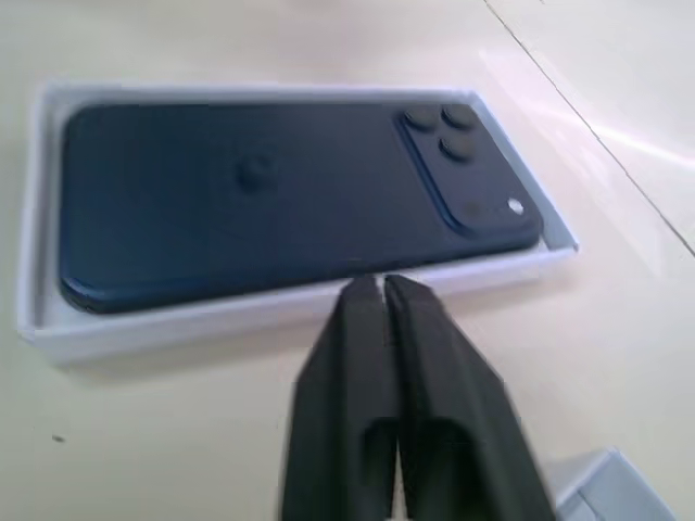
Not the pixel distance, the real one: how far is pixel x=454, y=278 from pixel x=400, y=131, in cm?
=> 6.8 centimetres.
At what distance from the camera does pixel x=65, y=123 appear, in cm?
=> 14.4 centimetres.
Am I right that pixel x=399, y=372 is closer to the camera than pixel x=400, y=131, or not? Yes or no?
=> Yes.
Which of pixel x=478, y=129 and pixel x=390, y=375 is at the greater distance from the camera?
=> Pixel x=478, y=129.
